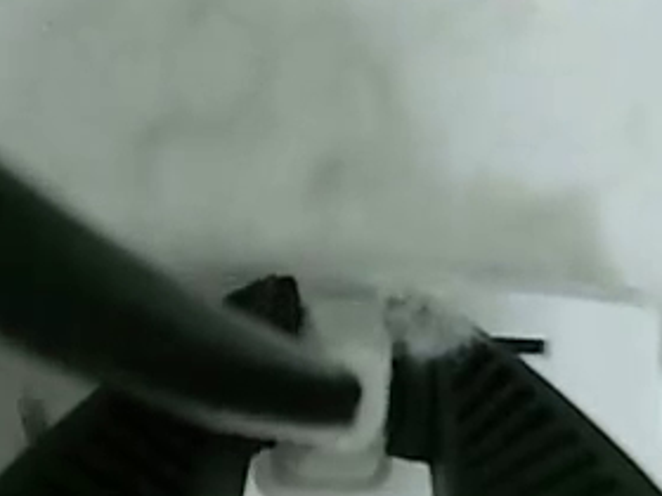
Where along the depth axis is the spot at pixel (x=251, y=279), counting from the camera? Roughly 0.132 meters
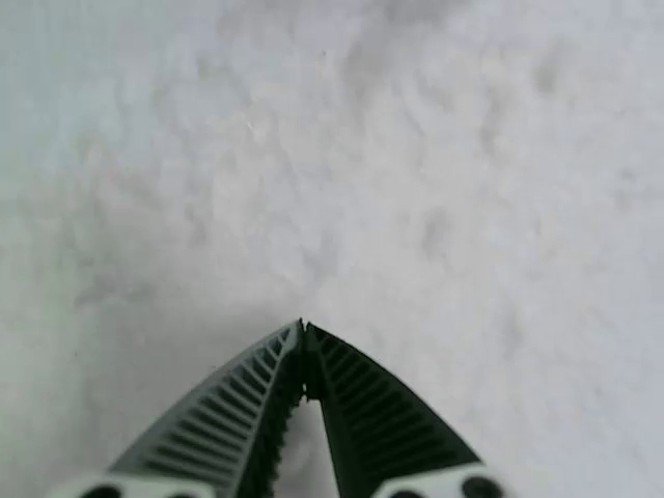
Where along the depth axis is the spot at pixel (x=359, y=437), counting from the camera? Roughly 0.090 meters
